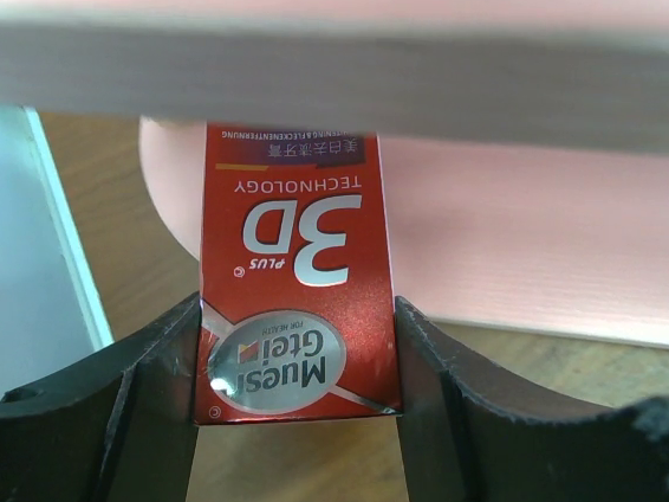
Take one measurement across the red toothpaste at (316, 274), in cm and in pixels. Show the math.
Real span ≈ 5.4 cm
Edges: (201, 274), (389, 274)
Span in pixels = 389 - 201 = 188 px
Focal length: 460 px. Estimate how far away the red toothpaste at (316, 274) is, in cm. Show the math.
Distance = focal length · real span / span in pixels = 460 · 5.4 / 188 = 13.2 cm
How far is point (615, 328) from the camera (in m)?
0.18
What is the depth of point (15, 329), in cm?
20.2
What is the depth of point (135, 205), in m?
0.24
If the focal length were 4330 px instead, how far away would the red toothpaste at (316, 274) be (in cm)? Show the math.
Distance = focal length · real span / span in pixels = 4330 · 5.4 / 188 = 124.4 cm
